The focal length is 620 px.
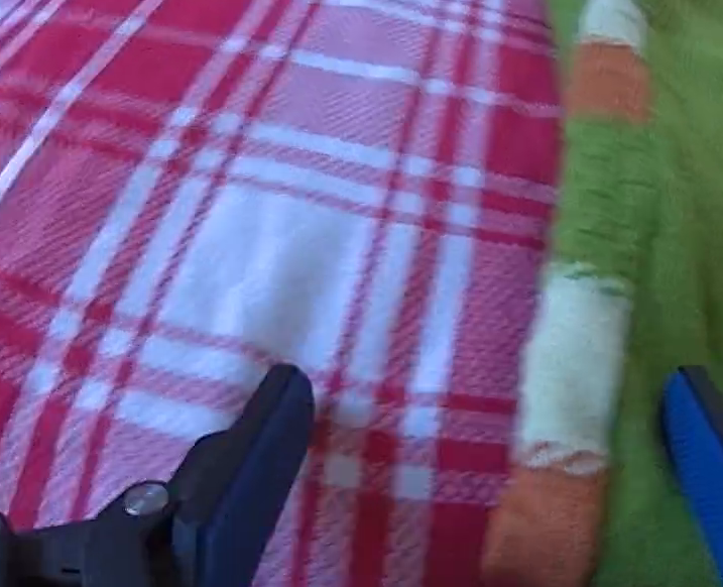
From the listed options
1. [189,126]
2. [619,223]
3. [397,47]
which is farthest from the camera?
[397,47]

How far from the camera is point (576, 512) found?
0.302 feet

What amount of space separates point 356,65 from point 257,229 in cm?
7.1

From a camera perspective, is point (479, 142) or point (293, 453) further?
point (479, 142)

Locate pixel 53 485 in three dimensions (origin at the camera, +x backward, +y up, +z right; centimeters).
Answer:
(-10.4, -3.7, -6.0)

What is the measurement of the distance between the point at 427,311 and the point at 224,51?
0.106 m

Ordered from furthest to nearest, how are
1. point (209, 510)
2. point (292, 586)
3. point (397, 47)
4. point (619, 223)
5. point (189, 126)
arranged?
point (397, 47) > point (189, 126) > point (619, 223) > point (292, 586) > point (209, 510)

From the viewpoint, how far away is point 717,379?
0.111 metres

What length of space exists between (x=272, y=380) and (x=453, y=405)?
0.037m

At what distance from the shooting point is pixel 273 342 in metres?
0.126

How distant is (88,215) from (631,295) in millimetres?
123

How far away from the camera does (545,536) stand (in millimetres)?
92

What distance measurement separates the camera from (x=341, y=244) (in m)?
0.142

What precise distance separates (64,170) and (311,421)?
9.2cm

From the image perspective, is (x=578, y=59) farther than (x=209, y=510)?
Yes

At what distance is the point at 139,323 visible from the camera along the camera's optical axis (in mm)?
125

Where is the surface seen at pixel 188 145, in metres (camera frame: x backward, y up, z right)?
(-0.154, 0.037, -0.046)

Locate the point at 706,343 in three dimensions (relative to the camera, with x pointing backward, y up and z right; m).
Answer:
(-0.114, -0.012, 0.070)

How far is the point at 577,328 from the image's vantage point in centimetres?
10.9

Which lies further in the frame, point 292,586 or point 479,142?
point 479,142

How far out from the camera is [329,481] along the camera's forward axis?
111mm

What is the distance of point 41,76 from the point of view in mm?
166

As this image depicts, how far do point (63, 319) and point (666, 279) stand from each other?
5.04 inches
